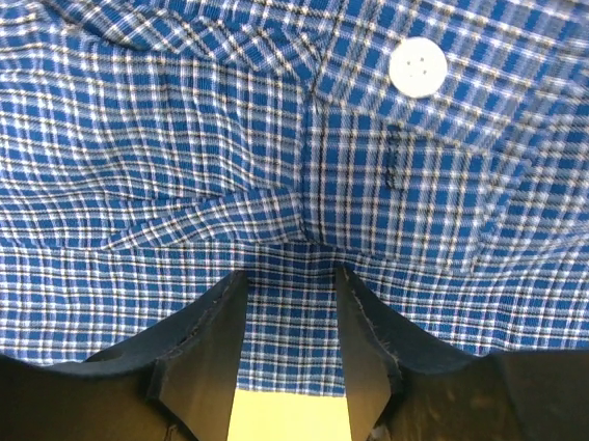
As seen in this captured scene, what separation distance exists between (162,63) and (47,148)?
5.3 centimetres

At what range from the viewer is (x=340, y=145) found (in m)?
0.142

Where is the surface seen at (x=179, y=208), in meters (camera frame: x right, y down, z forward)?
(-0.044, -0.005, 0.160)

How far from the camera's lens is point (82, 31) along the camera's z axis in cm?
13.8

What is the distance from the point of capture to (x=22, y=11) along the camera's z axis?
136 mm

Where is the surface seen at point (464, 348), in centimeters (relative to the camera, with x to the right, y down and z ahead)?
(6.5, 4.9, 15.5)

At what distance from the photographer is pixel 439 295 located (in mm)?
157

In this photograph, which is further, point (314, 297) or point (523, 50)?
point (314, 297)

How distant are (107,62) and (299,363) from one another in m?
0.133

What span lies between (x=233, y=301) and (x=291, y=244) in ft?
0.152

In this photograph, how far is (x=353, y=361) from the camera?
9.6cm

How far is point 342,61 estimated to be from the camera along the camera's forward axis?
0.133 m

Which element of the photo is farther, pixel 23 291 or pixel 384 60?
pixel 23 291

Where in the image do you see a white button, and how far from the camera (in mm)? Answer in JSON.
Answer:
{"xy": [418, 66], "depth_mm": 130}

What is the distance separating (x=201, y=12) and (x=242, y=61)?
21 mm

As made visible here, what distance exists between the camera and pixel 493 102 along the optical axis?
0.131 m

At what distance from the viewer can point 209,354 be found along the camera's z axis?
0.297 feet

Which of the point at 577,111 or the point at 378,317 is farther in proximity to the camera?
the point at 577,111
